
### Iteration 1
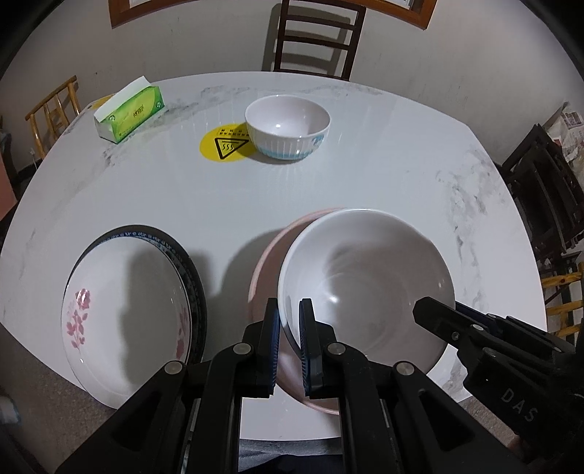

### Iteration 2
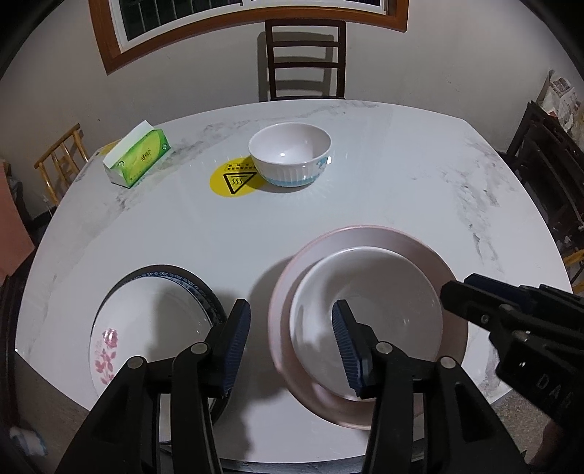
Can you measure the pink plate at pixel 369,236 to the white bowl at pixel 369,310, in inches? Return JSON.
{"estimate_in": 2.7}
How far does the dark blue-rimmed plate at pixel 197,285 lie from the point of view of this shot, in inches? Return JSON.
{"estimate_in": 8.3}
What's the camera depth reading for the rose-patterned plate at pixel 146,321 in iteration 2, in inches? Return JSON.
{"estimate_in": 8.2}
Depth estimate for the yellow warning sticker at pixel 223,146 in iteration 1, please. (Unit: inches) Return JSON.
{"estimate_in": 12.1}
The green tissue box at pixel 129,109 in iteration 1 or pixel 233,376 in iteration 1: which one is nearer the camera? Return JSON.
{"estimate": "pixel 233,376 in iteration 1"}
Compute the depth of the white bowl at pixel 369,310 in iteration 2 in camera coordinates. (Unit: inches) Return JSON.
{"estimate_in": 7.5}
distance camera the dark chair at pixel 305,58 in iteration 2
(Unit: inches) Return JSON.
{"estimate_in": 31.4}
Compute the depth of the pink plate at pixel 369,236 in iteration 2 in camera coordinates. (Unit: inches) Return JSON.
{"estimate_in": 7.0}
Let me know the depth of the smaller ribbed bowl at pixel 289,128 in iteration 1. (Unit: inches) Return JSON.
{"estimate_in": 12.6}
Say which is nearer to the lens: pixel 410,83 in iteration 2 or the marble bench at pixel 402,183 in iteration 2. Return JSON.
{"estimate": "marble bench at pixel 402,183 in iteration 2"}
